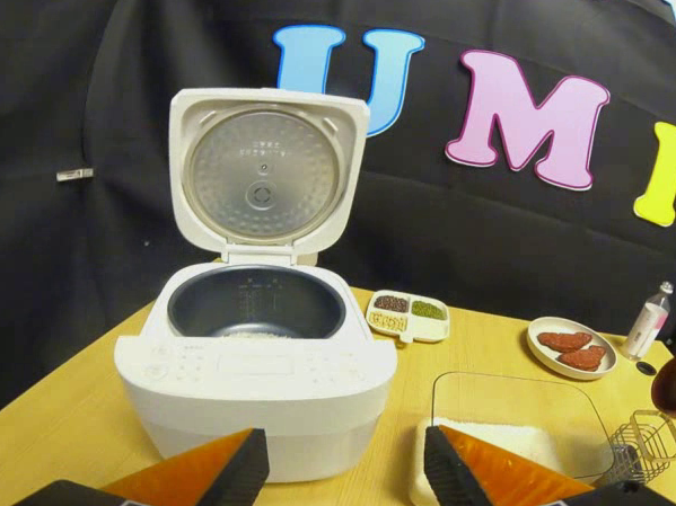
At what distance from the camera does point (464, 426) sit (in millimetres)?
383

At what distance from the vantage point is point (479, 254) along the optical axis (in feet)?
2.40

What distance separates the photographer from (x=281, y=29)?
0.65 m

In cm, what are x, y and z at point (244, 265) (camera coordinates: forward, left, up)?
(45.7, 12.2, -1.7)

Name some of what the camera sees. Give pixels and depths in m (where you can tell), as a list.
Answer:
- snack tray [410,314]: 0.635 m
- pot [256,302]: 0.482 m
- cooker [256,372]: 0.234 m
- wire holder [646,441]
- rice box [516,420]: 0.397 m

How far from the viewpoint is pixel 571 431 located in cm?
37.1

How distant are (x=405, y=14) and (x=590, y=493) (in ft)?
2.75

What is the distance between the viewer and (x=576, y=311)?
0.71 m

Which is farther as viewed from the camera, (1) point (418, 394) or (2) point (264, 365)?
(1) point (418, 394)

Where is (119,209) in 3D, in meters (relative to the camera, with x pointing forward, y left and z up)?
(0.794, 0.555, 0.135)

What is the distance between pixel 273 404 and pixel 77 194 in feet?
2.74

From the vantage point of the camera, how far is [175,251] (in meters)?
0.87

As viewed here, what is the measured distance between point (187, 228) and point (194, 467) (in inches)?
15.30

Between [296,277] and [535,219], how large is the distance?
539mm

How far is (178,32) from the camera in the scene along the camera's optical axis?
0.65 meters

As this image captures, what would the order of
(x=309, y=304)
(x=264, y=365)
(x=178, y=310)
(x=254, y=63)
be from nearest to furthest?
(x=264, y=365), (x=178, y=310), (x=309, y=304), (x=254, y=63)

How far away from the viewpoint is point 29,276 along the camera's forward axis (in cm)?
62.7

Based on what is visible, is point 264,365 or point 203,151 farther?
point 203,151
